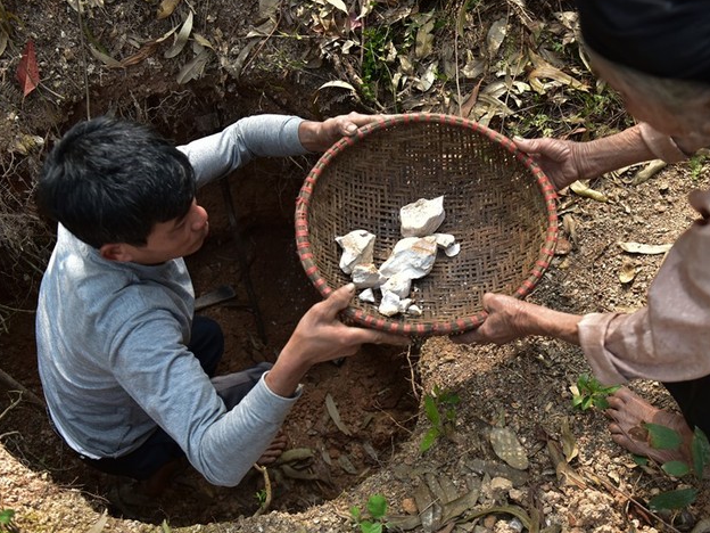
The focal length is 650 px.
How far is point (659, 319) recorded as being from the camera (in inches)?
52.6

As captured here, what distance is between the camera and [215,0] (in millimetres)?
2669

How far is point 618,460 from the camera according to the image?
196cm

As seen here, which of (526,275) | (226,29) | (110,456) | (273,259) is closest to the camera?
(526,275)

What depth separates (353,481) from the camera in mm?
2586

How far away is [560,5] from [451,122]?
984mm

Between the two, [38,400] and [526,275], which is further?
[38,400]

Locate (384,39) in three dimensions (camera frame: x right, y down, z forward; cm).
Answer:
(12, -90, 259)

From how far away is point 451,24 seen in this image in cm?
262

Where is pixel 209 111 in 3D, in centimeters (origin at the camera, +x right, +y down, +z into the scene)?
(-63, -68, 288)

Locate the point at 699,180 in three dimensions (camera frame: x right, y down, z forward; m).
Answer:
(1.29, -0.32, 2.38)

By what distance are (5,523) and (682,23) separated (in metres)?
2.01

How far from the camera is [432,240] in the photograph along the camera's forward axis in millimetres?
2078

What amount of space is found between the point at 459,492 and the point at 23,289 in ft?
6.99

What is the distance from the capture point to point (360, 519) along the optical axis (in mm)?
1933

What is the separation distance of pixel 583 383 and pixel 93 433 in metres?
1.61

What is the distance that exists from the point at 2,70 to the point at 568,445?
2494mm

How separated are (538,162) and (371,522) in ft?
4.11

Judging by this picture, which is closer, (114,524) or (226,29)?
(114,524)

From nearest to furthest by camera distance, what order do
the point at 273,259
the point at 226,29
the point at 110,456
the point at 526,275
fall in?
the point at 526,275
the point at 110,456
the point at 226,29
the point at 273,259

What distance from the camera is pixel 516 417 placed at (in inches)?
81.0

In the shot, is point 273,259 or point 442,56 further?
point 273,259

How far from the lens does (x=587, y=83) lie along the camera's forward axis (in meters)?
2.53
